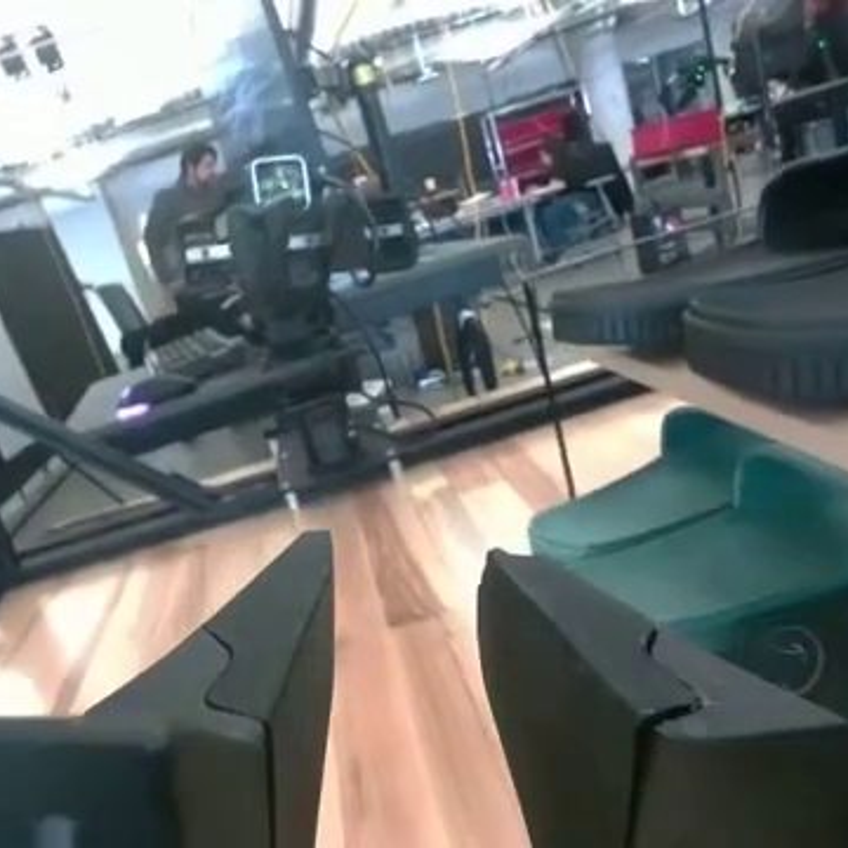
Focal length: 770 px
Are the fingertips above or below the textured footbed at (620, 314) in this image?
below
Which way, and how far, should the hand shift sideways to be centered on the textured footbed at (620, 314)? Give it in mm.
right by 121
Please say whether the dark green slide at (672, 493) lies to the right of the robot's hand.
yep
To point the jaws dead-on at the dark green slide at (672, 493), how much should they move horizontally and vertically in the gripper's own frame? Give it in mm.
right by 205, then down by 153
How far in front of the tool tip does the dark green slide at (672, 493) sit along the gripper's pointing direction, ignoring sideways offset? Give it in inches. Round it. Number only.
14
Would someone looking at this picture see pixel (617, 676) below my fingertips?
yep
